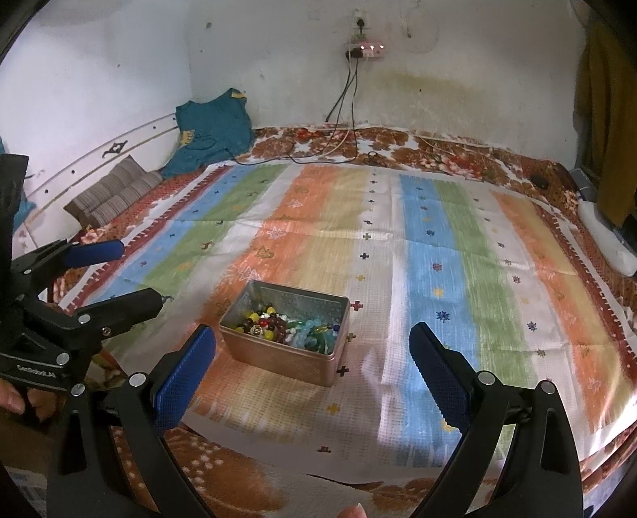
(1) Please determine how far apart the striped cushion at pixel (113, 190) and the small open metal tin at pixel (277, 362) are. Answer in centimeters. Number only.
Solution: 91.0
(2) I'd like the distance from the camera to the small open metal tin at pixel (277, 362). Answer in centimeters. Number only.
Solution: 26.5
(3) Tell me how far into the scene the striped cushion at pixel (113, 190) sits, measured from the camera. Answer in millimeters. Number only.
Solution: 671
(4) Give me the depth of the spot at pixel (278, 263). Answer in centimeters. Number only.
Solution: 45.2
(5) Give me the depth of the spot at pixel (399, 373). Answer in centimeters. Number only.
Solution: 27.5
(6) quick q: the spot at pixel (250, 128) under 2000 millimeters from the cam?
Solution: yes
